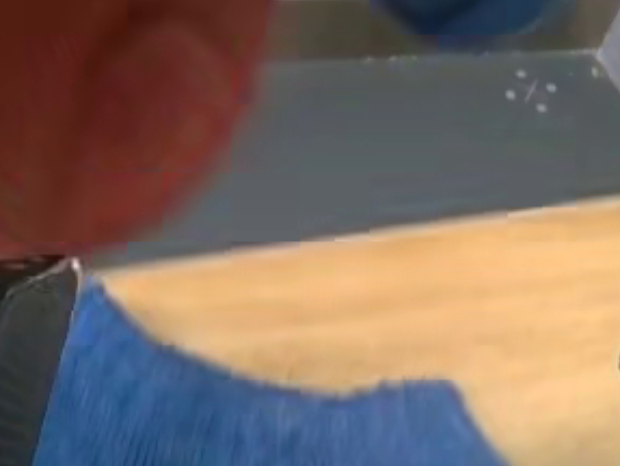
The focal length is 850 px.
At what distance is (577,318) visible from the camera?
0.204m

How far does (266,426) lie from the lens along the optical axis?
16.5 centimetres

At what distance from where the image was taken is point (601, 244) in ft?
0.720

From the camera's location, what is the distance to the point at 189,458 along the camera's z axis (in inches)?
6.21
